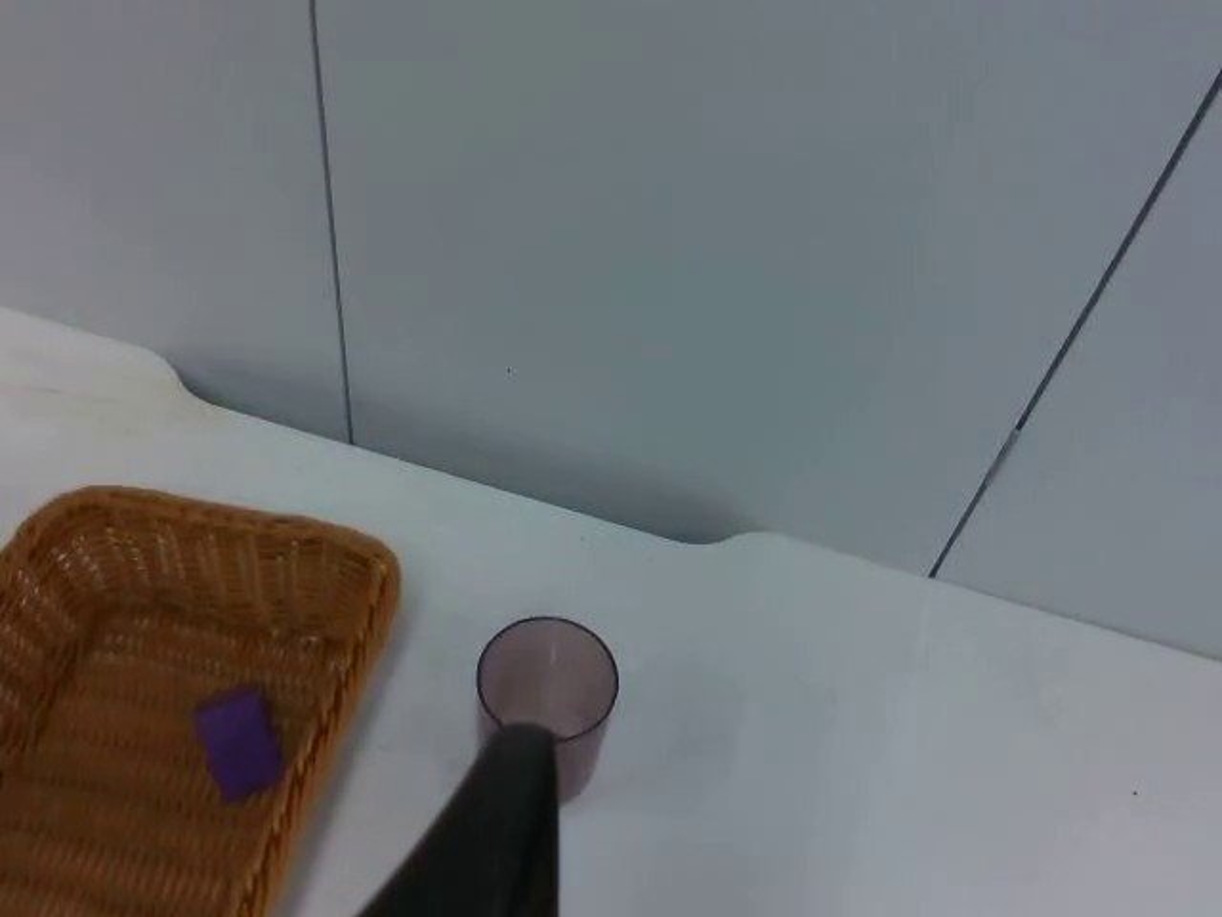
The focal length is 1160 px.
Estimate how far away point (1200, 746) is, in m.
0.703
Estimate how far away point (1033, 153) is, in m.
0.522
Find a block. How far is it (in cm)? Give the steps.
Pixel: (239, 742)
Edges: (223, 692), (255, 792)
Span in the image = sqrt((255 - 223)^2 + (792 - 692)^2) = 105 px
Actual span: about 5.4 cm
Distance from the camera = focal length * actual span / span in the image = 1160 * 5.4 / 105 = 59.7 cm
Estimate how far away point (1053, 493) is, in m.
0.675
